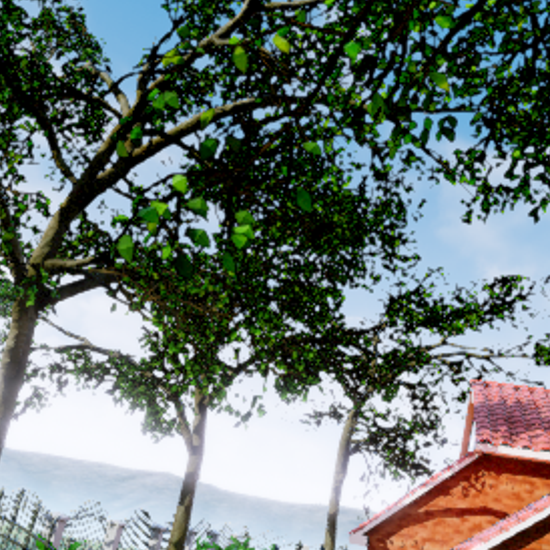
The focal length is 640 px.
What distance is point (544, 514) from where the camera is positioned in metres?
11.4

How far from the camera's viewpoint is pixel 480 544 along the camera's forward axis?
450 inches

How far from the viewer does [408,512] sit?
17.7 m

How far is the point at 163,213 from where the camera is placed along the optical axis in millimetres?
3150

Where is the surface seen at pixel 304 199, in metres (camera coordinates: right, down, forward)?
(0.17, -0.39, 3.46)

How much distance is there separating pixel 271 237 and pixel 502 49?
949 centimetres

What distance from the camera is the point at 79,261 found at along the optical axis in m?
13.6

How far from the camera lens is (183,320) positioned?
11427mm

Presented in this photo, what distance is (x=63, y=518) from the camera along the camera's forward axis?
52.9 feet

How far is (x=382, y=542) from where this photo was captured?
17540 millimetres

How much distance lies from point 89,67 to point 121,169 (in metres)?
3.50

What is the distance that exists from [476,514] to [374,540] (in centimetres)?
302

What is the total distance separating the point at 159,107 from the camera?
353 centimetres

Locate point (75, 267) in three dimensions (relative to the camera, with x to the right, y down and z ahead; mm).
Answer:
(-3642, -65, 12498)

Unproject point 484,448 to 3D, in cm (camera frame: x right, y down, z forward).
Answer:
(601, 497, 1739)
